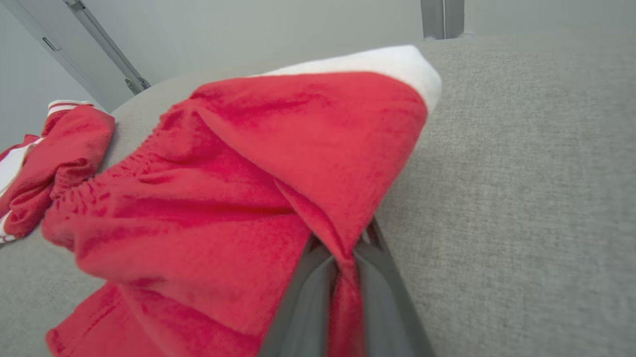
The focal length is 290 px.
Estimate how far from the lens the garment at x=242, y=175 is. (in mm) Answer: ~114 mm
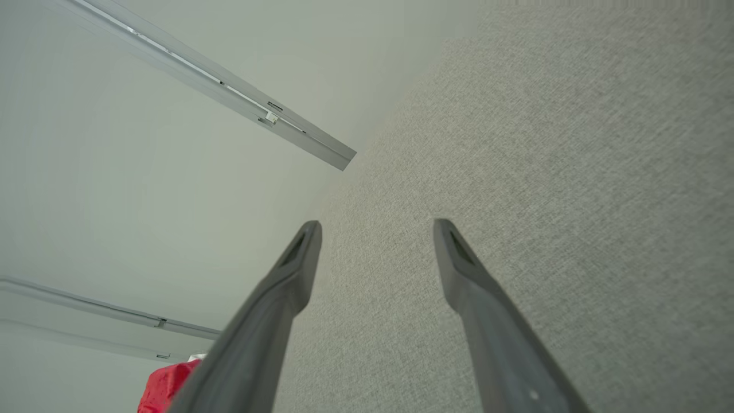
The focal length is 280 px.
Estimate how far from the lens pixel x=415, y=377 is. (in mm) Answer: ~175 mm
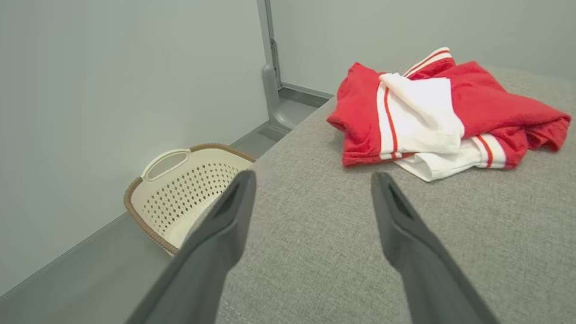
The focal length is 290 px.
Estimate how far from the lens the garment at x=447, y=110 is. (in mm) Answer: ~257 mm
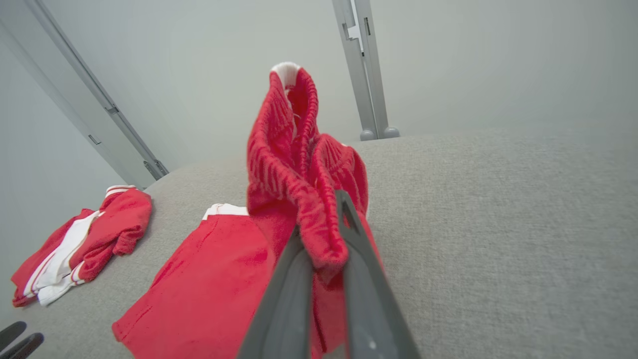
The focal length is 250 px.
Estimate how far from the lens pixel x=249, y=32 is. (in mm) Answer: ~618 mm
